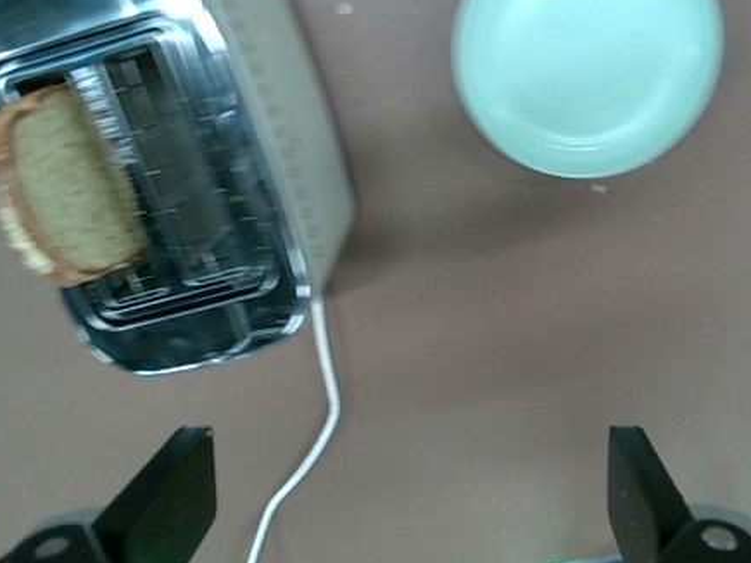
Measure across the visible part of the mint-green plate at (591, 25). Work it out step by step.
Physical size ≈ 20.2 cm
Opposite edges: (454, 45), (720, 45)
Apparent size = 720 - 454 = 266 px
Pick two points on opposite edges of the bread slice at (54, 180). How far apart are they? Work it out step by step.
Physical size ≈ 10.1 cm
Opposite edges: (17, 101), (98, 275)
Apparent size = √((98 - 17)² + (275 - 101)²) = 192 px
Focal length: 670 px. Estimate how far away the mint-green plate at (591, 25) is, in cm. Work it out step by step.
Depth = focal length × physical size / apparent size = 670 × 20.2 / 266 = 50.9 cm
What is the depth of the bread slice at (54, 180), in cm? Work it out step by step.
Depth = focal length × physical size / apparent size = 670 × 10.1 / 192 = 35.2 cm
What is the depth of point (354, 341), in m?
0.611
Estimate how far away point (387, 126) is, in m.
0.552
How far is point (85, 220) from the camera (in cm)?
36.9
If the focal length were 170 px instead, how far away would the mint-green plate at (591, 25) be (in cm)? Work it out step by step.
Depth = focal length × physical size / apparent size = 170 × 20.2 / 266 = 12.9 cm
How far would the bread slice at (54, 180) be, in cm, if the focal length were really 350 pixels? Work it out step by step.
Depth = focal length × physical size / apparent size = 350 × 10.1 / 192 = 18.4 cm
